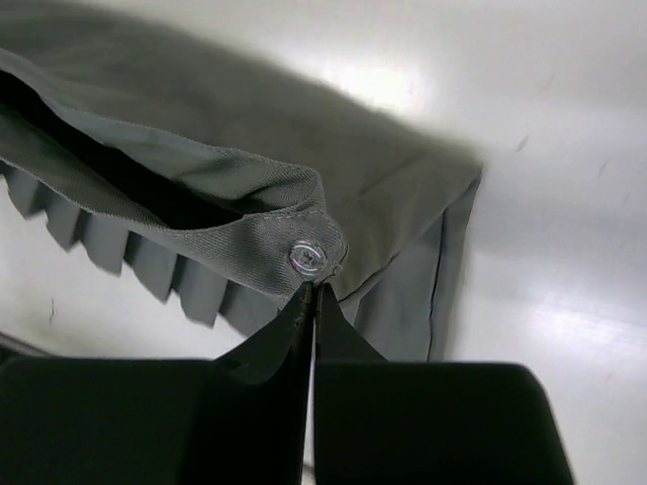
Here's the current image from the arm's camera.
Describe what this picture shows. A dark two-jawed gripper is at the waistband of a gray pleated garment, right by its button, on a shiny whitish surface.
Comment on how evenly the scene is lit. The lighting is uneven, with bright glare on the pale surface and darker areas toward the left and bottom.
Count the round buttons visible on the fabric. Just one.
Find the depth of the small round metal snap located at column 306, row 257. About 0.147 m
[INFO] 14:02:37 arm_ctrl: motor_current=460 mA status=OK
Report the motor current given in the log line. The motor current is 460 mA.
